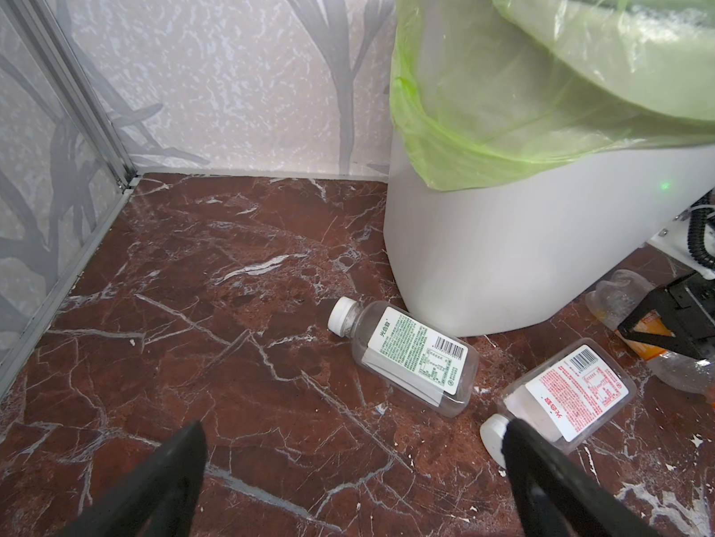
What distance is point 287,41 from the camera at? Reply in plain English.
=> Depth: 412mm.
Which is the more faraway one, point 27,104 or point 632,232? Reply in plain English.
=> Point 27,104, it's more distant.
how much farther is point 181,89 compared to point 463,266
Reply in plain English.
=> Point 181,89 sits 187mm further back.
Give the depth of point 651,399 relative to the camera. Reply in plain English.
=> It's about 335mm away.
